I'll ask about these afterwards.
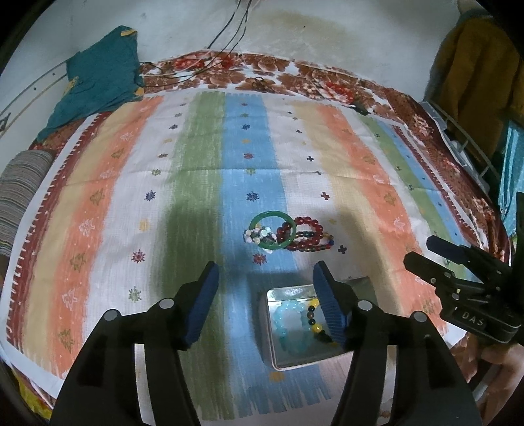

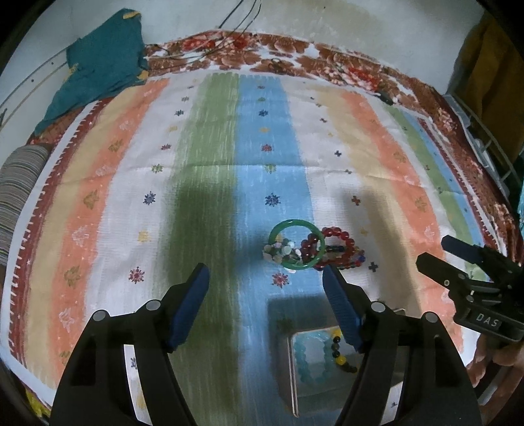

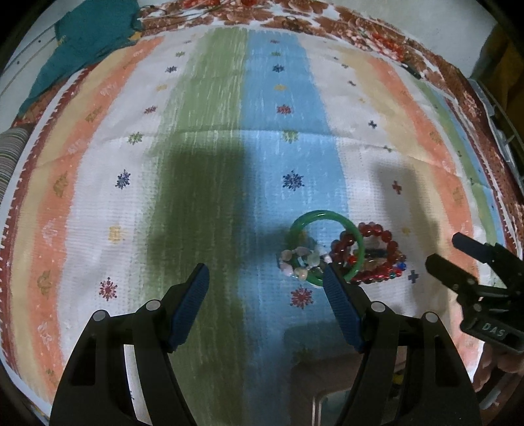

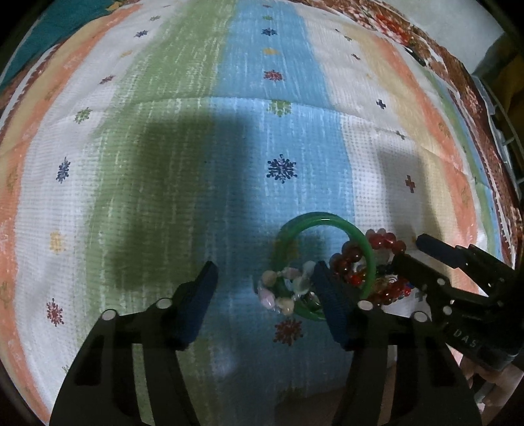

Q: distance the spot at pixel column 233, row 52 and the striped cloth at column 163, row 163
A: A straight line from the spot at pixel column 233, row 52 to the striped cloth at column 163, row 163 would be 15.6 centimetres long.
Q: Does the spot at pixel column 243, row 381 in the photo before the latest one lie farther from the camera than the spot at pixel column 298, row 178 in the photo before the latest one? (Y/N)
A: N
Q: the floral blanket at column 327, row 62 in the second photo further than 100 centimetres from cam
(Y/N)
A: N
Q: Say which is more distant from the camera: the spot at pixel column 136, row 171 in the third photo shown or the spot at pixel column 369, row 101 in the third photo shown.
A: Of the two, the spot at pixel column 136, row 171 in the third photo shown and the spot at pixel column 369, row 101 in the third photo shown, the farther is the spot at pixel column 369, row 101 in the third photo shown.
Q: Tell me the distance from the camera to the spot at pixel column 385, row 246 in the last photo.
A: The spot at pixel column 385, row 246 in the last photo lies at roughly 14.4 centimetres from the camera.
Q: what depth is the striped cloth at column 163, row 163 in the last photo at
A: Judging by eye, the striped cloth at column 163, row 163 in the last photo is 12.5 centimetres from the camera.
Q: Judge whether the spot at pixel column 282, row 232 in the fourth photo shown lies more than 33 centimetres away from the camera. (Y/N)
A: N
